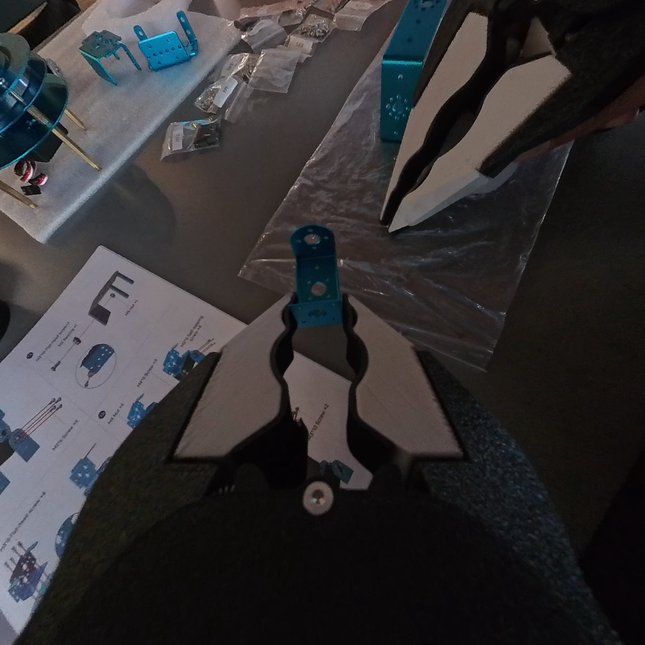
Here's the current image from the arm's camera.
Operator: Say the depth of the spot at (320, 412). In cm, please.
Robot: Around 16 centimeters.
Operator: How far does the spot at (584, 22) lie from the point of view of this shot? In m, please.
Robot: About 0.10 meters from the camera.
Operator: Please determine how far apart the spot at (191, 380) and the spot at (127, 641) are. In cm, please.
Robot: It comes to 5 centimeters.
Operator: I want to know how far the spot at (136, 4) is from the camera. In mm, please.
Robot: Somewhere near 352 millimeters.
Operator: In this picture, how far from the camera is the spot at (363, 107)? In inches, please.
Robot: It's 9 inches away.
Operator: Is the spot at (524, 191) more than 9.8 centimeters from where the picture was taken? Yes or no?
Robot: Yes
